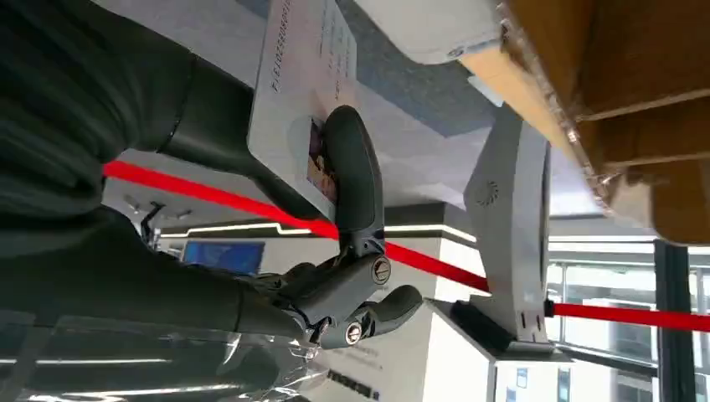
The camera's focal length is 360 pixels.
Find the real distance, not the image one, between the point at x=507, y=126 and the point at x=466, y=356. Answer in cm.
267.5 cm
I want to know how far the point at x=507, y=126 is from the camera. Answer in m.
1.326 m
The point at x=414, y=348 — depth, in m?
3.118 m
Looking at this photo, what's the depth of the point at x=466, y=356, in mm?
3338 mm
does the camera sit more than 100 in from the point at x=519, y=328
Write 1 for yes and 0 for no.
0
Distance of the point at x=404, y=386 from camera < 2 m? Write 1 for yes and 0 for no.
0
